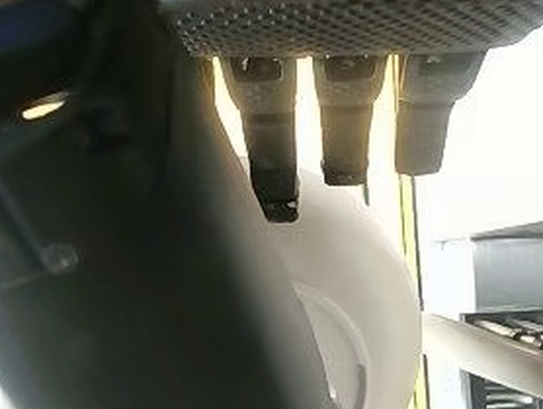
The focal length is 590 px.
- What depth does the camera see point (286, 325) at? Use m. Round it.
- I'd estimate 0.07m.
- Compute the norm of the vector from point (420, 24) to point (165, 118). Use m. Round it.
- Best guess: 0.03m.
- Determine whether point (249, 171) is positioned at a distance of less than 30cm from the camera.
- yes
